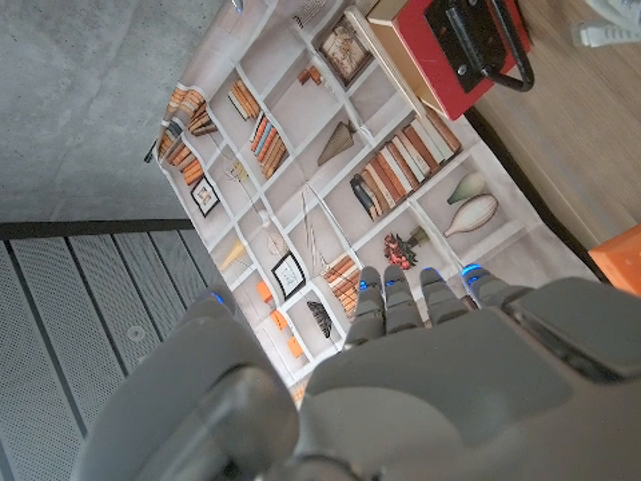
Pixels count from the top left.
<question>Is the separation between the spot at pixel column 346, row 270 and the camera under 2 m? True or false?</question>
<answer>true</answer>
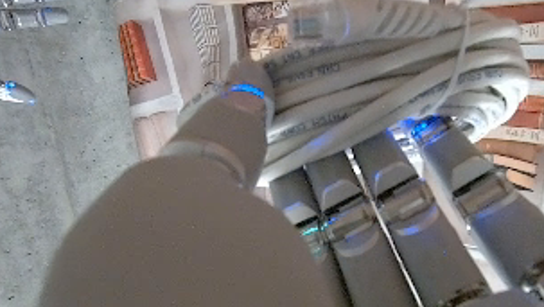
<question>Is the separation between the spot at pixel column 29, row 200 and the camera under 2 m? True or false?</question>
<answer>true</answer>
